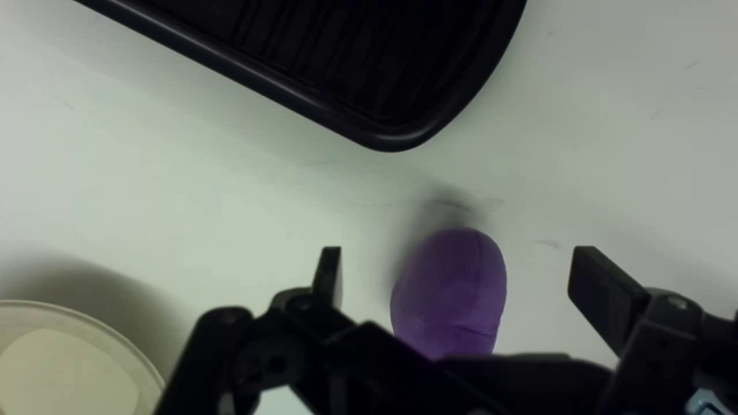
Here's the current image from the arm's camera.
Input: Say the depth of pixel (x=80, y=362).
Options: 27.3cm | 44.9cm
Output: 27.3cm
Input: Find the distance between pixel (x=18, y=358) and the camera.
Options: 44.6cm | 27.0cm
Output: 27.0cm
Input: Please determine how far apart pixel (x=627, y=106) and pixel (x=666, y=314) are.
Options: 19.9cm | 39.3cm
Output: 19.9cm
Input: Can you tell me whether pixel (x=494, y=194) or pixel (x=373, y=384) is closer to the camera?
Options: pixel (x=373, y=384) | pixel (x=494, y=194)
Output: pixel (x=373, y=384)
